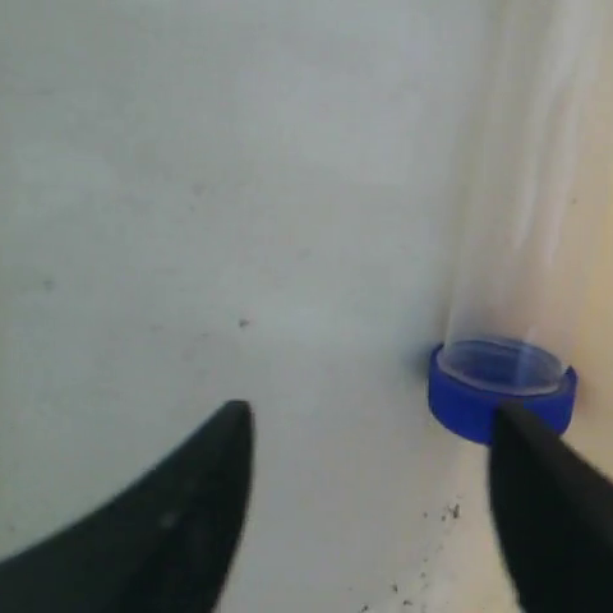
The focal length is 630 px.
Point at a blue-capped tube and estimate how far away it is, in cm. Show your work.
Pixel: (506, 390)
Endpoints: (468, 202), (597, 227)
Size in pixels = √((597 − 468)² + (227 − 202)²) = 131 px
Actual size ≈ 3.1 cm
Depth = focal length × actual size ÷ size in pixels = 630 × 3.1 ÷ 131 = 14.9 cm
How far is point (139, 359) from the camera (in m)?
0.14
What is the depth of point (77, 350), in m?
0.14
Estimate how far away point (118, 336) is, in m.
0.14
